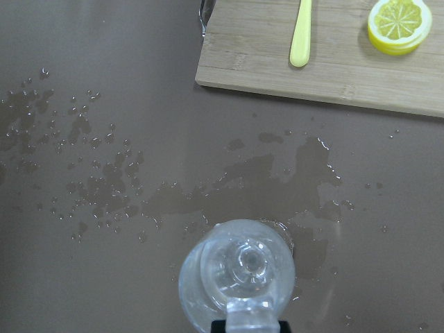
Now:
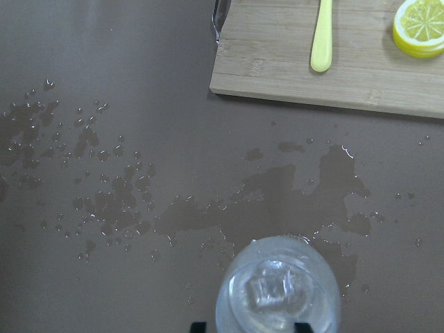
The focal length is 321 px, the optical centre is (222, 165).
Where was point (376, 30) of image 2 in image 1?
[353, 27]
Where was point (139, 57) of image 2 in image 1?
[130, 48]
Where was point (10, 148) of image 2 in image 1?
[7, 134]
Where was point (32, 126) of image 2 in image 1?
[29, 113]
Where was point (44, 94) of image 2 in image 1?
[39, 83]
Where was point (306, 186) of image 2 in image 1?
[283, 175]
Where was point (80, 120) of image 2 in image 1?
[73, 108]
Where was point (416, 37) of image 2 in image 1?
[388, 36]
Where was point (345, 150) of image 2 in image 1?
[321, 141]
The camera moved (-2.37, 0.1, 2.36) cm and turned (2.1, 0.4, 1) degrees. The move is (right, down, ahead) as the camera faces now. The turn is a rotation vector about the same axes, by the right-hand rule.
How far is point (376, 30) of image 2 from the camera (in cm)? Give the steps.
Match in image 1: (353, 27)
Lens distortion: small
With the camera's turn undone = (353, 27) rotated by (-2.1, -0.4, -1) degrees = (346, 39)
Shift in x = 346 - 376 = -30 px
Pixels from centre = 346 - 222 = 124 px
Depth = (focal length × move right - pixels from centre × move ahead) / shift = (321 × (-2.37) - 124 × 2.36) / (-30) = (-760.77 - 292.64) / (-30) = -1053.41 / (-30) = 35.1 cm
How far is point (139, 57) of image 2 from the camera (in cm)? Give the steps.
Match in image 1: (130, 48)
Lens distortion: small
With the camera's turn undone = (130, 48) rotated by (-2.1, -0.4, -1) degrees = (127, 63)
Shift in x = 127 - 139 = -12 px
Pixels from centre = 127 - 222 = -95 px
Depth = (focal length × move right - pixels from centre × move ahead) / shift = (321 × (-2.37) - (-95) × 2.36) / (-12) = (-760.77 - (-224.2)) / (-12) = -536.57 / (-12) = 44.7 cm
